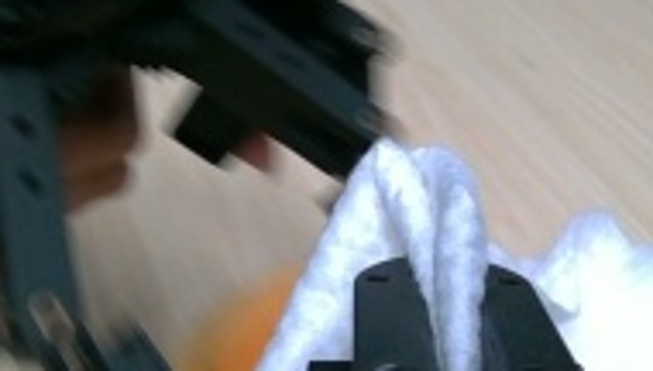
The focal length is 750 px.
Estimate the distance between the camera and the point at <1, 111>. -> around 13.2 cm
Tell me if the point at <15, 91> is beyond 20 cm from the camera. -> no
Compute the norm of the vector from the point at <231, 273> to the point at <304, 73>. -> around 13.4 cm
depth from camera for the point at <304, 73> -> around 16.4 cm
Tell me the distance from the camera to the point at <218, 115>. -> around 18.8 cm
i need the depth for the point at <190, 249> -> around 28.8 cm
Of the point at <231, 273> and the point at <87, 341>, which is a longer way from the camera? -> the point at <231, 273>
